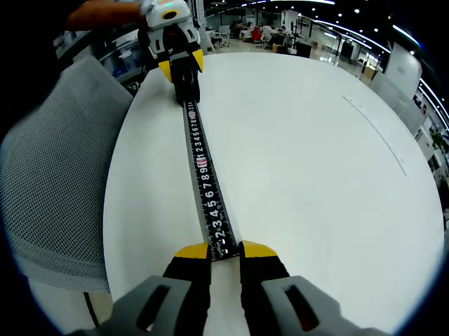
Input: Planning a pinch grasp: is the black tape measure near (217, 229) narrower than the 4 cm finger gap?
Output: Yes
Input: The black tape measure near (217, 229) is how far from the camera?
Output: Depth: 12.1 cm.
